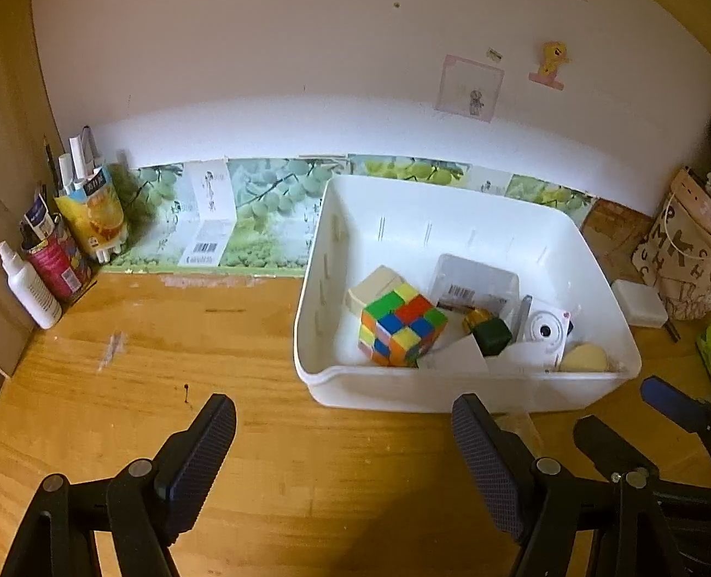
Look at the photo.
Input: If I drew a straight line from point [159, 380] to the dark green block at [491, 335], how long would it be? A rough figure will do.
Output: 13 in
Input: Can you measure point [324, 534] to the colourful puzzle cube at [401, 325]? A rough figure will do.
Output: 7 in
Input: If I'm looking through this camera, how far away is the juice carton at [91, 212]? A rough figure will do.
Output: 12 in
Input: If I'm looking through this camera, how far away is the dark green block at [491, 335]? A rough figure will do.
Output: 11 in
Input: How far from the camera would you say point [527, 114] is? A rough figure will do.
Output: 13 in
